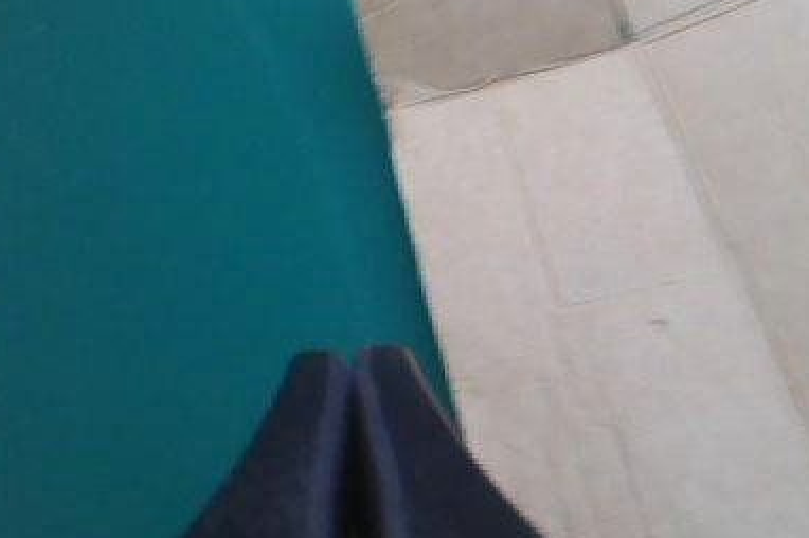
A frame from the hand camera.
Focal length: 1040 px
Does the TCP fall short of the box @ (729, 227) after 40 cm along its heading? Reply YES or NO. NO
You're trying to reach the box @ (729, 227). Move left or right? right
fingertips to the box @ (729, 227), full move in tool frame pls right by 12.7 cm / down by 7.2 cm / forward by 20.8 cm
